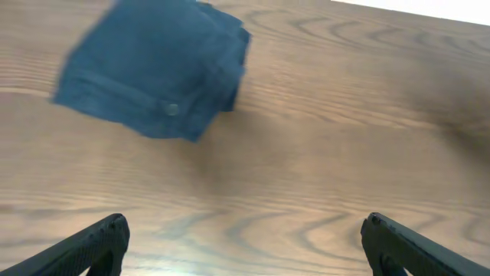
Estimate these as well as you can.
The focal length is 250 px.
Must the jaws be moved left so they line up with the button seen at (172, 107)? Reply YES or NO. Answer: YES
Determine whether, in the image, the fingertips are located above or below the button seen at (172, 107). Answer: Below
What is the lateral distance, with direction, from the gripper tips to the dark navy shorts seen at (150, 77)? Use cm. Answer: 15.4 cm to the left
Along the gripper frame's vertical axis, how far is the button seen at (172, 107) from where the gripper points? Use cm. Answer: 5.6 cm down
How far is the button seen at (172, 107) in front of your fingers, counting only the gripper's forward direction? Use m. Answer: About 0.299 m
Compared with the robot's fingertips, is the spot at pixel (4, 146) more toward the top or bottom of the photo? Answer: Top
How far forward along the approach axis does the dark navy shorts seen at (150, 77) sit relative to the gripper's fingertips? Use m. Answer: About 0.328 m
